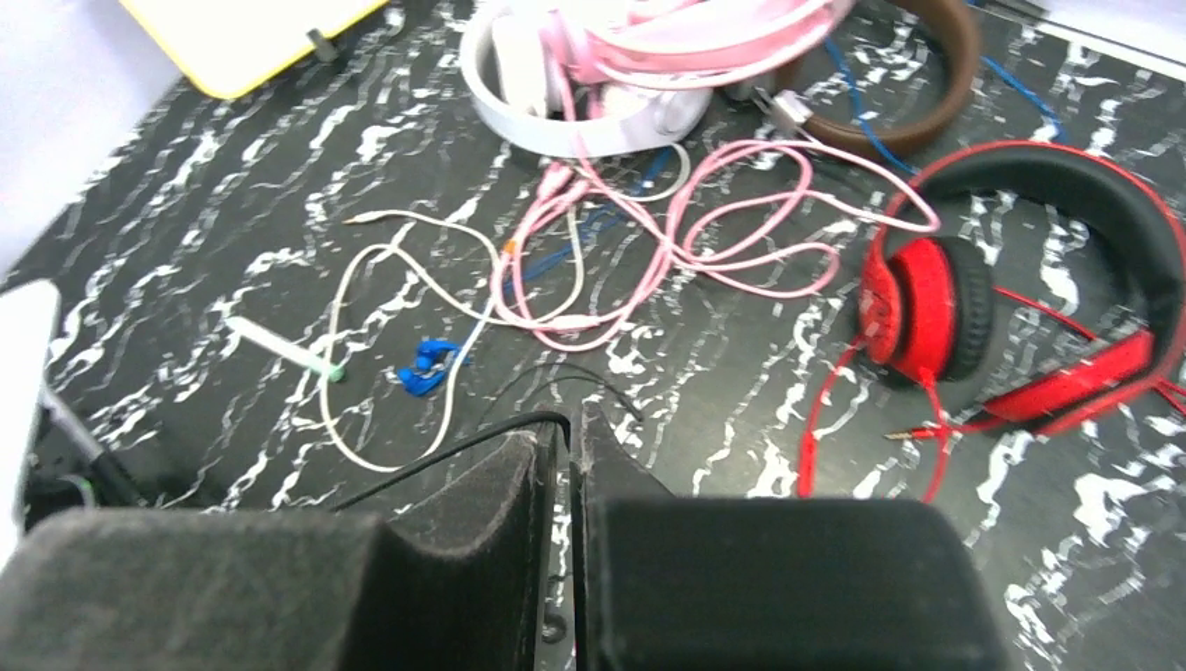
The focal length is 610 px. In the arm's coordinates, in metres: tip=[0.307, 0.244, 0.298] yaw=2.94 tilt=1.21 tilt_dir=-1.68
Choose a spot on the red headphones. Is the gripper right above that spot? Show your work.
Red headphones: at (927, 292)
Spot straight below the gripper: (674, 497)
Offset right in the picture ≈ 0.153 m
Offset up in the picture ≈ 0.099 m
Picture right, in the arm's axes = (cos(yaw), sin(yaw)) = (cos(2.94), sin(2.94)) = (-0.980, 0.200)
Picture up, in the arm's axes = (-sin(yaw), cos(yaw)) = (-0.200, -0.980)
Move = offset right × picture right + offset up × picture up = 0.153 × (-0.980, 0.200) + 0.099 × (-0.200, -0.980) = (-0.170, -0.066) m
Goal = tip + move = (0.307, 0.244) + (-0.170, -0.066) = (0.137, 0.178) m
Distance to move = √((-0.170)² + (-0.066)²) = 0.182 m
Lined up (within 0.02 m)? 0.182 ≥ 0.02, so no
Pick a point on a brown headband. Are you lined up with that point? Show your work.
Brown headband: at (961, 42)
Spot straight below the gripper: (674, 497)
Offset right in the picture ≈ 0.224 m
Offset up in the picture ≈ 0.304 m
Picture right, in the arm's axes = (cos(yaw), sin(yaw)) = (cos(2.94), sin(2.94)) = (-0.980, 0.200)
Picture up, in the arm's axes = (-sin(yaw), cos(yaw)) = (-0.200, -0.980)
Move = offset right × picture right + offset up × picture up = 0.224 × (-0.980, 0.200) + 0.304 × (-0.200, -0.980) = (-0.280, -0.253) m
Goal = tip + move = (0.307, 0.244) + (-0.280, -0.253) = (0.027, -0.009) m
Distance to move = √((-0.280)² + (-0.253)²) = 0.377 m
Lined up (within 0.02 m)? 0.377 ≥ 0.02, so no
